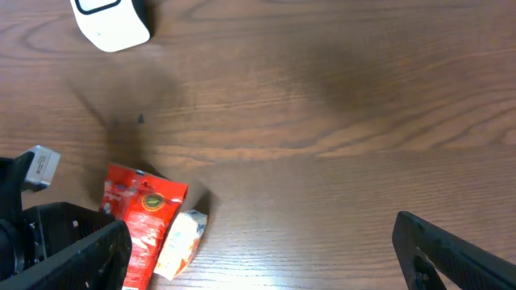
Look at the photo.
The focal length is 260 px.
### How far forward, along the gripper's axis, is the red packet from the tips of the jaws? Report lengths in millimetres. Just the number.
207

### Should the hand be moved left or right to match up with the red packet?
left

